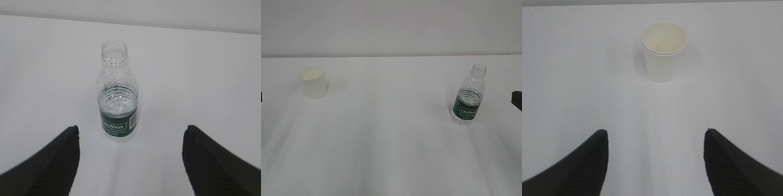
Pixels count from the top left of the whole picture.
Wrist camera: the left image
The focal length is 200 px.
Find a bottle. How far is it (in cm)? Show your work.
Pixel: (118, 94)
Endpoints: (96, 89), (137, 89)
Size in the image = 137 − 96 = 41 px
Physical size ≈ 5.7 cm
Depth = focal length × physical size ÷ size in the image = 200 × 5.7 ÷ 41 = 27.8 cm
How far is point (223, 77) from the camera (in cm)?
43.9
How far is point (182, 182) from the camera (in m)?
0.291
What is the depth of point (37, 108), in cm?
37.9
